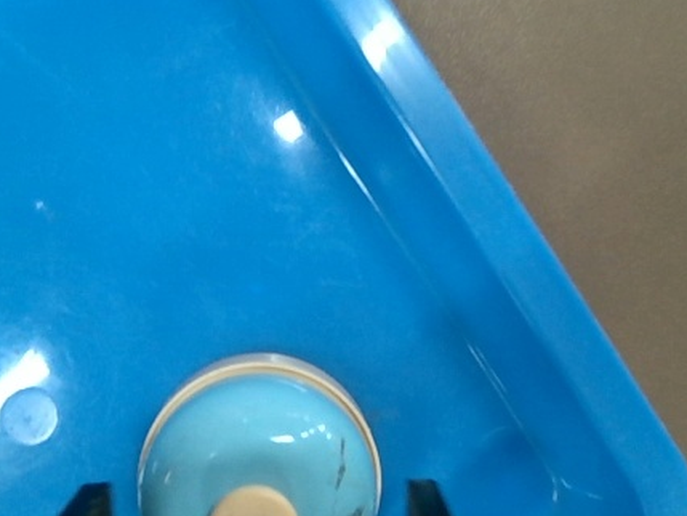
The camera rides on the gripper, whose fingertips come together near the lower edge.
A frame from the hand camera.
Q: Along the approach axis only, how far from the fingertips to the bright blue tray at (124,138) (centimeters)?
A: Roughly 2.0 centimeters
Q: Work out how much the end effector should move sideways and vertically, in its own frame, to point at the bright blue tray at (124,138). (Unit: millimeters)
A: 38 millimeters to the left, then 97 millimeters up
